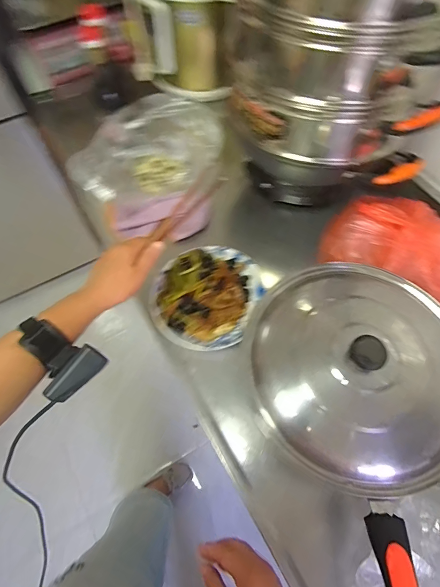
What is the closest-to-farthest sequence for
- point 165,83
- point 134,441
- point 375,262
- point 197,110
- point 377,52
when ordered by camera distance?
point 377,52
point 375,262
point 197,110
point 165,83
point 134,441

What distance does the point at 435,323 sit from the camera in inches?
18.48

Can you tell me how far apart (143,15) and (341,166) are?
564 millimetres

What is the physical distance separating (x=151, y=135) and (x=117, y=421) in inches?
37.49

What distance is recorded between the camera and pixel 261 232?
2.506ft

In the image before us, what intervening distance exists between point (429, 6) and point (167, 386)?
3.859ft

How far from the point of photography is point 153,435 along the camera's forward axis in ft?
3.95

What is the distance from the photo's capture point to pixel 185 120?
681 mm

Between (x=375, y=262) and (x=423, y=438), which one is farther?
(x=375, y=262)

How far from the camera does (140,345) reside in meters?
1.24

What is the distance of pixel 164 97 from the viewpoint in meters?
0.67

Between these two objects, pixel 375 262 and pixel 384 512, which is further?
pixel 375 262

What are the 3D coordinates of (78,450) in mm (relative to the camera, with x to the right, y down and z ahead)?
(-473, 527, 1123)

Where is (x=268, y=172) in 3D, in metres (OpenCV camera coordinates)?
(0.096, -0.237, 0.654)

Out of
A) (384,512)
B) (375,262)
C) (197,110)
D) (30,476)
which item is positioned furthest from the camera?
(30,476)

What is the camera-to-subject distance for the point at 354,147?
1.776 feet

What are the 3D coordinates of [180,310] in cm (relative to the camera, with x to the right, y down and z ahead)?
(-6.6, 2.8, 56.4)

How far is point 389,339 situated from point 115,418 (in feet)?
3.35

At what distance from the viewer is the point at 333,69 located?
0.47 metres

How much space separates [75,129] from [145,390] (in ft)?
2.96

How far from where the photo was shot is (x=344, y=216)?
591 mm

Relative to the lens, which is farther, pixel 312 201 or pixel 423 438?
pixel 312 201

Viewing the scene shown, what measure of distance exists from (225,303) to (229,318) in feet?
0.09
